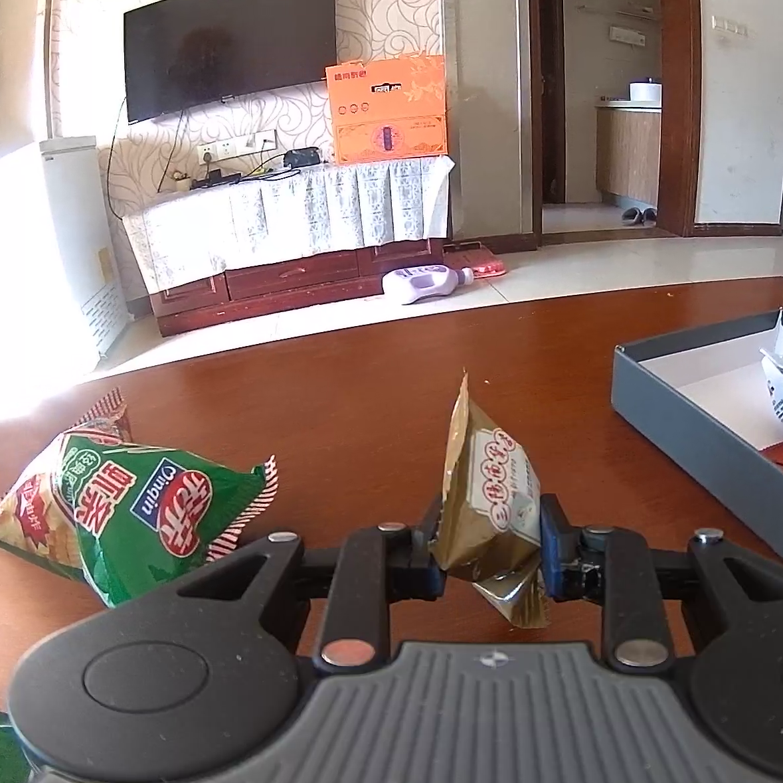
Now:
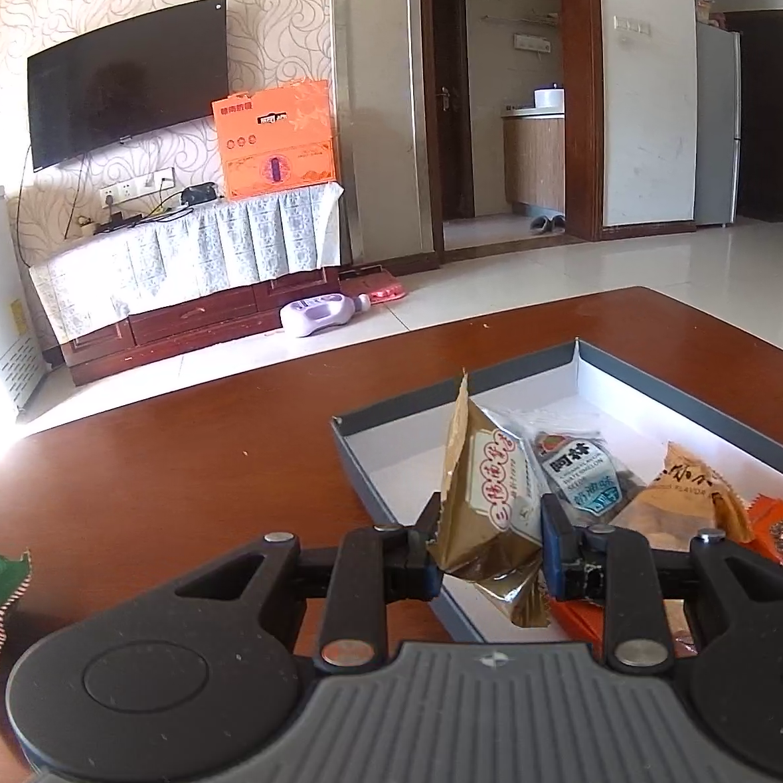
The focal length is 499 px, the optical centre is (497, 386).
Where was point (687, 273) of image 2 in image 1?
[775, 275]
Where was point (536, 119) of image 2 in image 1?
[630, 112]
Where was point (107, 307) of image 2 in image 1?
[203, 261]
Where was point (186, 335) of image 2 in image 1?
[283, 294]
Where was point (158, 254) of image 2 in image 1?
[261, 211]
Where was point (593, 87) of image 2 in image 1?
[691, 83]
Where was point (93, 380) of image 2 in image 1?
[181, 332]
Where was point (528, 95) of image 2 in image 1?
[624, 88]
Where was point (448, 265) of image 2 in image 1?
[546, 247]
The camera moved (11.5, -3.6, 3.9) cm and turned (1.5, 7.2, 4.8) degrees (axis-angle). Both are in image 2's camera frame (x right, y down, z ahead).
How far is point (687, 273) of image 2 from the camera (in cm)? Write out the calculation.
Same point in image 1: (775, 275)
Lens distortion: too large to triangulate
Depth ≈ 219.8 cm
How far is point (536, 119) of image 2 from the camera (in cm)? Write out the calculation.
Same point in image 1: (630, 112)
Lens distortion: too large to triangulate
Depth ≈ 301.5 cm
